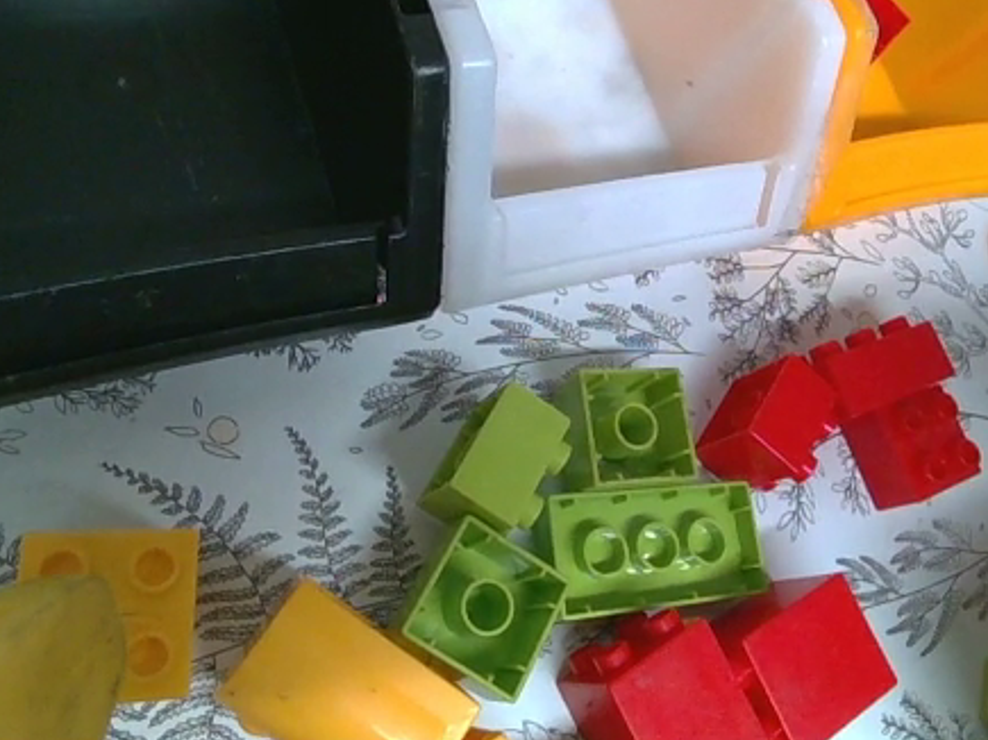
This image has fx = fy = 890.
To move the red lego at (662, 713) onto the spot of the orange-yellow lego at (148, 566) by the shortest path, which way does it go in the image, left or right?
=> left
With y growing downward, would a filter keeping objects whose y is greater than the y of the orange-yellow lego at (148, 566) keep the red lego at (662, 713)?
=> yes
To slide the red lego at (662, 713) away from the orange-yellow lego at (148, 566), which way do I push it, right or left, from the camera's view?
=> right
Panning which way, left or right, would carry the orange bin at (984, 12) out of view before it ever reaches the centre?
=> left
